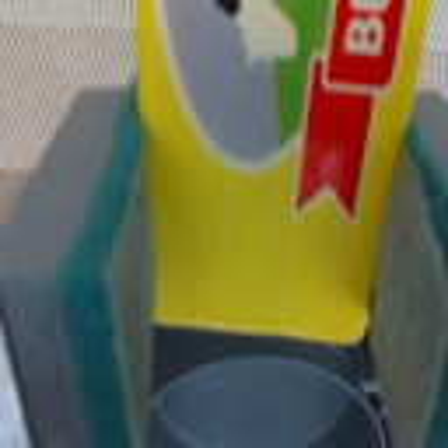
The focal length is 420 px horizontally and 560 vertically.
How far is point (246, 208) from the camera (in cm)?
7.9
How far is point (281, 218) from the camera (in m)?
0.080
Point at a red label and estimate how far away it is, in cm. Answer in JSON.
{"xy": [365, 33], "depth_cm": 6.8}
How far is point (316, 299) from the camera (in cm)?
8.5
